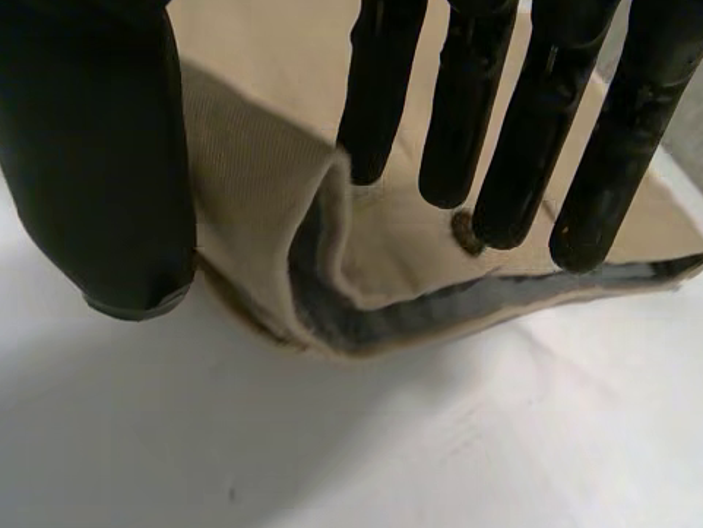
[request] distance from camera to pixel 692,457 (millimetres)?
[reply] 242 millimetres
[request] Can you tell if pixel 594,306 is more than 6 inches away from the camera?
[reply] yes
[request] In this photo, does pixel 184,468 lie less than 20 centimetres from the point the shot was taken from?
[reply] yes
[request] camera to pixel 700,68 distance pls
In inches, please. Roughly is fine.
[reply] 24 inches
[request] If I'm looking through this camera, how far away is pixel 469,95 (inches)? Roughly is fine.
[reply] 5 inches
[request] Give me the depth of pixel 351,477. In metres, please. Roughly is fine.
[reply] 0.14 metres
